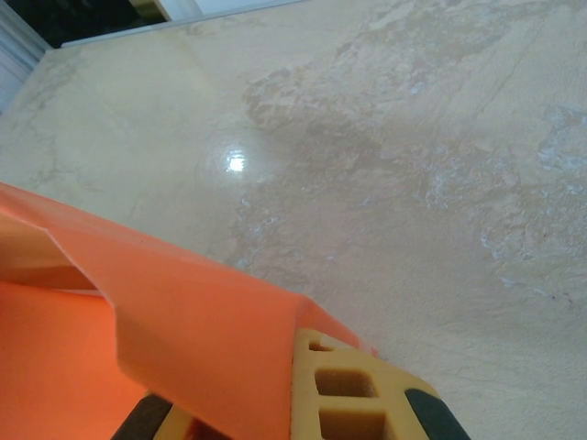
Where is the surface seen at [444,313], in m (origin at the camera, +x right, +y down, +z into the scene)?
(0.096, 0.060, 0.225)

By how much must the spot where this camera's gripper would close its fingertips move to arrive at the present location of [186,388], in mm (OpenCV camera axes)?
(-19, -4, -31)

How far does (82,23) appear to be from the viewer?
8.152ft

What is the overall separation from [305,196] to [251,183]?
5.6cm

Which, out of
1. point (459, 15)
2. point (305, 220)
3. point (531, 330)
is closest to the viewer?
point (531, 330)

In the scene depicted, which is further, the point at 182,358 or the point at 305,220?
the point at 305,220

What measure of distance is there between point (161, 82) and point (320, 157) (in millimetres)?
265

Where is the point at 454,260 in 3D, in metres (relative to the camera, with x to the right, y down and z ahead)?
(0.108, 0.028, 0.237)

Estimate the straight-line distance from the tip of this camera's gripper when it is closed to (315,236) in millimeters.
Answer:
189

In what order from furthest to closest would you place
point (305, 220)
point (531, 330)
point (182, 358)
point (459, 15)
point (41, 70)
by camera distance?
point (41, 70) > point (459, 15) > point (305, 220) > point (531, 330) > point (182, 358)

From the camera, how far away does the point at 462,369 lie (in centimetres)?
20.8

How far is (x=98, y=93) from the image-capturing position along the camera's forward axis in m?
0.498

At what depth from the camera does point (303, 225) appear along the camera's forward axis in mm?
289

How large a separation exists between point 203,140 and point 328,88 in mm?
139

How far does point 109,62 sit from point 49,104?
0.361 ft

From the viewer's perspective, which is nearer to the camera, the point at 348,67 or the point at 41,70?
the point at 348,67

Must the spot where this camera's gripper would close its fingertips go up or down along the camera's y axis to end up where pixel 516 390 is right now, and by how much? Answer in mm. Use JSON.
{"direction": "down", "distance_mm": 60}

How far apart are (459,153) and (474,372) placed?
0.154 meters

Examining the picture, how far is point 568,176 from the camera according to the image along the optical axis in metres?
0.237

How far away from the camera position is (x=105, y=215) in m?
0.374

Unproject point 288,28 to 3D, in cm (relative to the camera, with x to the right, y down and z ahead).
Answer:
(-0.3, -21.9, 41.7)

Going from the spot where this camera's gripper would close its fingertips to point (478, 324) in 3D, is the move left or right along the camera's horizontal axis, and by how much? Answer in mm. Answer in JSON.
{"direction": "right", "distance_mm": 112}

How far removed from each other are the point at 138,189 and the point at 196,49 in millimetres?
210

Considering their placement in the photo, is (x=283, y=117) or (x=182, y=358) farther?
(x=283, y=117)

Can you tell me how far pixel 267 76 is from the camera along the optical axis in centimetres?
39.0

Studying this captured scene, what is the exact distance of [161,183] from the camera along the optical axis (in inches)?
14.50

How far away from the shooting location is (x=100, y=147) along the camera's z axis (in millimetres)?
436
